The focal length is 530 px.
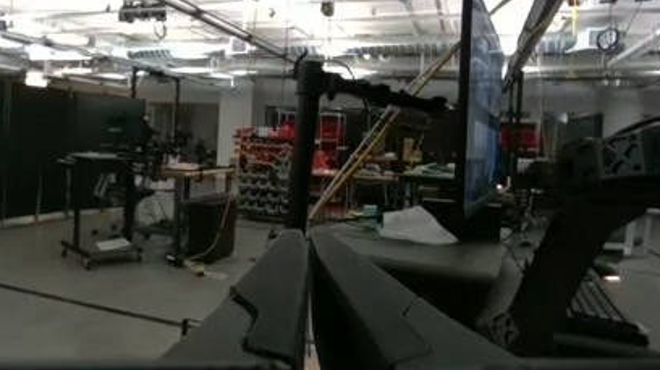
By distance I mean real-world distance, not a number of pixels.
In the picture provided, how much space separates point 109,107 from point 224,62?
1.333 metres

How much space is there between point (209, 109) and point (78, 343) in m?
3.278

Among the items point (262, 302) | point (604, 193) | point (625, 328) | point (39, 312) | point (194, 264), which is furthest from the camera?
point (194, 264)

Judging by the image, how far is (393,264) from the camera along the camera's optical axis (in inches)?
42.25

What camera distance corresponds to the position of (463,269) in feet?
3.420

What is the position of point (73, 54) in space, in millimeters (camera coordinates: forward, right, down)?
(5285, -2769, -1415)

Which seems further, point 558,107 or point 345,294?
point 558,107

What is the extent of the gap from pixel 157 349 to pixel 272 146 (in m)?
2.712

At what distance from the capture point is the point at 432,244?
4.019 feet

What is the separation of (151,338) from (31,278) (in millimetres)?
1430

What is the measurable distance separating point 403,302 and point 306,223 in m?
1.113

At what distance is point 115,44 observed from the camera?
534.5 cm

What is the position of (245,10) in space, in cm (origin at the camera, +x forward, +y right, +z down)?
(519.9, -87.2, -178.2)

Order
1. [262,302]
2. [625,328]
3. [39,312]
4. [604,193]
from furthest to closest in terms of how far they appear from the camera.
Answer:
[39,312]
[625,328]
[604,193]
[262,302]

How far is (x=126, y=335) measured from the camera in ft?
10.008

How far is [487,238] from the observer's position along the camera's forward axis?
4.320 feet

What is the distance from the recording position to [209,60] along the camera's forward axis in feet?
17.983

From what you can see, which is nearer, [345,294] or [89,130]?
[345,294]

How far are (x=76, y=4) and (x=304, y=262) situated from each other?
591.7 cm

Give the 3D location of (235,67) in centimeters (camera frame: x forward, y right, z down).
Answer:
(554.3, -103.2, -127.9)

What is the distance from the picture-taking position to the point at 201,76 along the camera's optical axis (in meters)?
5.529

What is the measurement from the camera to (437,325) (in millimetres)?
69
